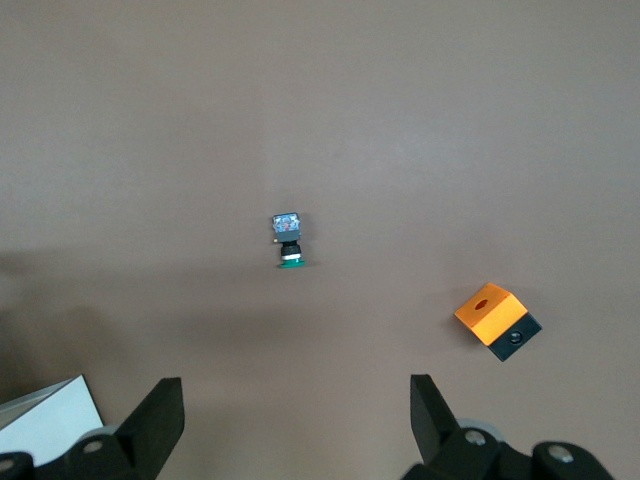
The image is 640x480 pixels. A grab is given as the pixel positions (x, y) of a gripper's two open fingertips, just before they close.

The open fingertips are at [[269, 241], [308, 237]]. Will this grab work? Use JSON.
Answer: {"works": true}

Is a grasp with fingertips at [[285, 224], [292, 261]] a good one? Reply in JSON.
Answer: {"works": false, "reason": "too_narrow"}

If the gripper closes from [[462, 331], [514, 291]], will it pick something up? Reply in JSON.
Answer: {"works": true}

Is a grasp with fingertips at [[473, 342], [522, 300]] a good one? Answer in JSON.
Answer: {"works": true}

